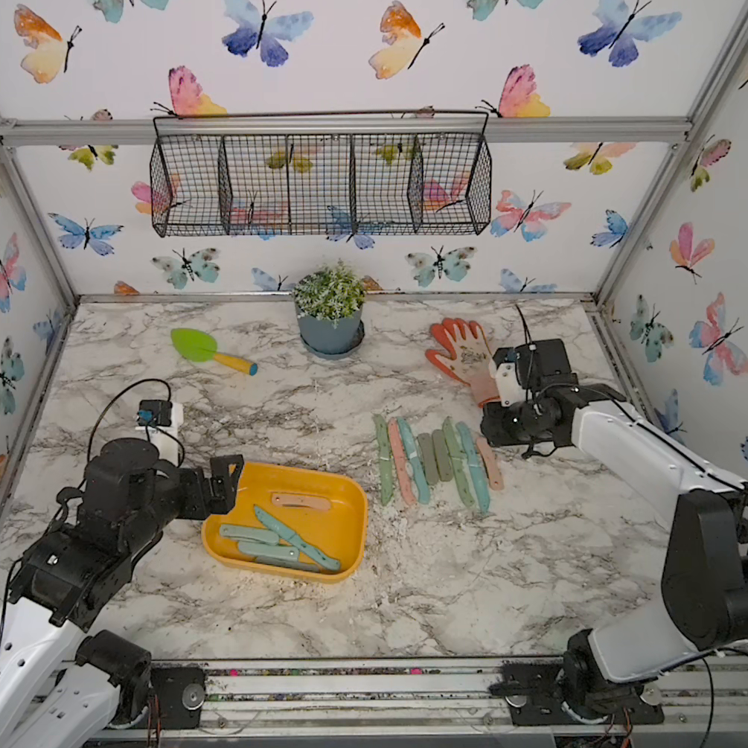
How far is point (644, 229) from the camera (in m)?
1.10
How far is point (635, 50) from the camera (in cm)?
88.0
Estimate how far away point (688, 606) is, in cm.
47.1
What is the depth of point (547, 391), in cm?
68.8
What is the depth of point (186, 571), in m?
0.87
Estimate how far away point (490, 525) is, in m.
0.91
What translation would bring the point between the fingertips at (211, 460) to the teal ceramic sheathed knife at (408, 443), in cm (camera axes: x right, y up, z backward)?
31.1, -1.7, -24.6
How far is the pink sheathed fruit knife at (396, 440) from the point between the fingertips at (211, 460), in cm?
37.9
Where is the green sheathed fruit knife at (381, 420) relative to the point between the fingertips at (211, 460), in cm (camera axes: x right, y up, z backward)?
26.6, 2.0, -28.1
